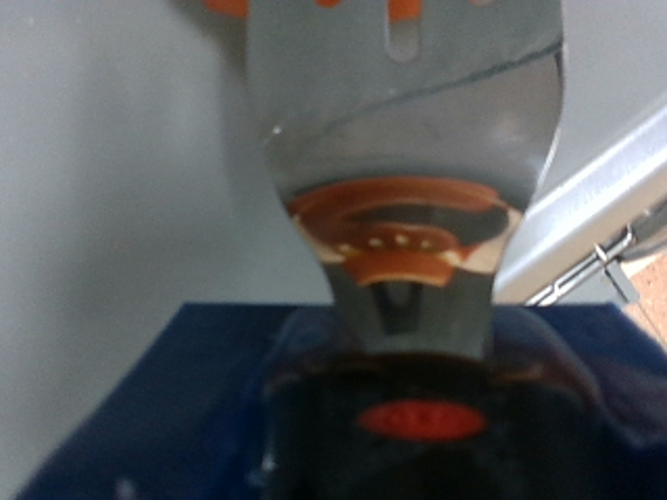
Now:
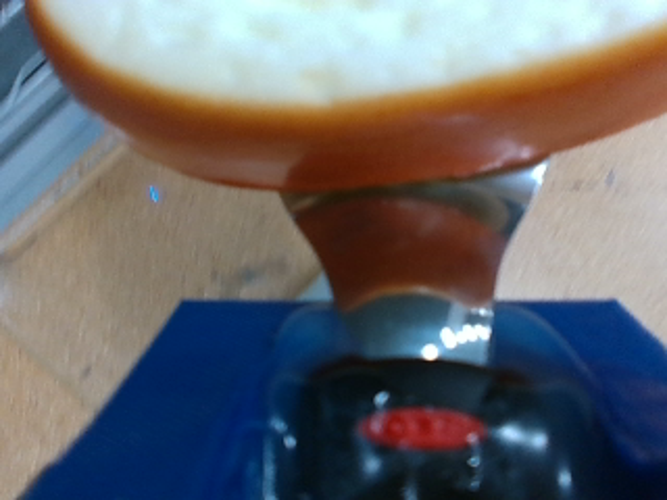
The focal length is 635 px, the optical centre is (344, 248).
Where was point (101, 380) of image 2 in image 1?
out of view
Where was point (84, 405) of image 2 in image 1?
out of view
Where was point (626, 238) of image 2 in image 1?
out of view
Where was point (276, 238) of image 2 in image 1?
out of view
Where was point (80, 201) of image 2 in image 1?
out of view
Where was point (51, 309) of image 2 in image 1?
out of view
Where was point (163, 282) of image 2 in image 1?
out of view
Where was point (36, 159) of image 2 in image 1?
out of view
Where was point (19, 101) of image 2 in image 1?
out of view
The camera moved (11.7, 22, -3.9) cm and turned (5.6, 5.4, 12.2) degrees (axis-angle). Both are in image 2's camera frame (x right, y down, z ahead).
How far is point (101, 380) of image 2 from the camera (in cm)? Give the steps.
Match in image 1: out of view, so can't triangulate
Depth ~ 35.8 cm
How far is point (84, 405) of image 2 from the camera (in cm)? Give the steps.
Match in image 1: out of view, so can't triangulate
Depth ~ 35.5 cm
